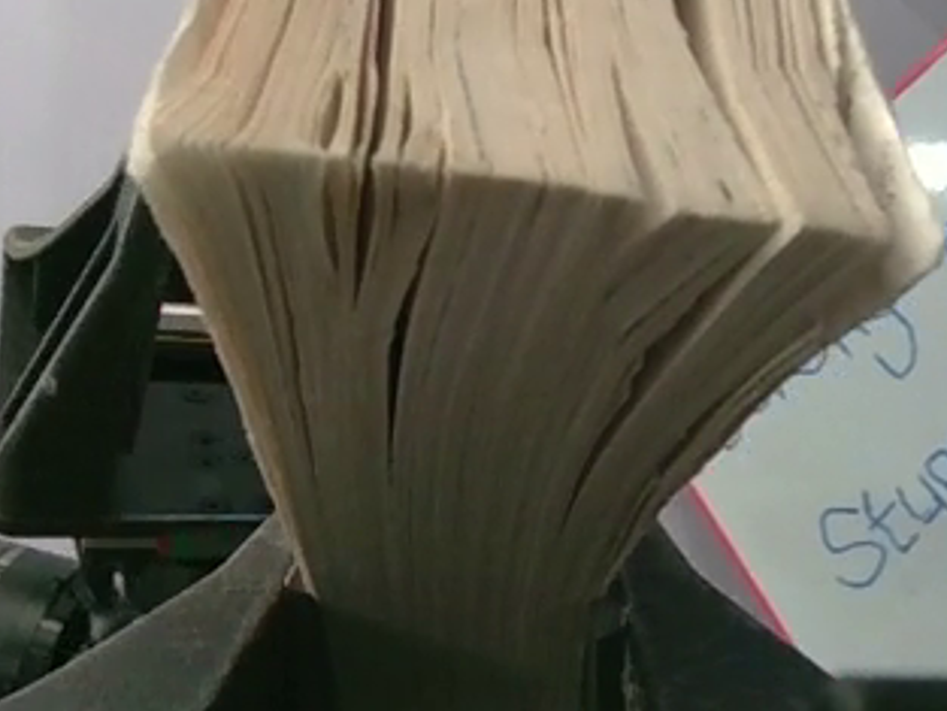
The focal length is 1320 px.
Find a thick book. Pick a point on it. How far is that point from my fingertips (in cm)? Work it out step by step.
Where the fingertips would meet: pixel (465, 499), depth ≈ 14.9 cm
Thick book: pixel (518, 161), depth ≈ 7.4 cm
Ahead = object depth − fingertip depth = 7.4 − 14.9 = -7.5 cm
Right of the fingertips ≈ 0.7 cm
Down from the fingertips ≈ -2.8 cm
Total distance = √(ahead² + right² + down²) = √((-7.5)² + 0.7² + (-2.8)²) = 8.0 cm
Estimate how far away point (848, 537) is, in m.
0.754
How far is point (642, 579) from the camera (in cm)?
10.4
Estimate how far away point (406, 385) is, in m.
0.085
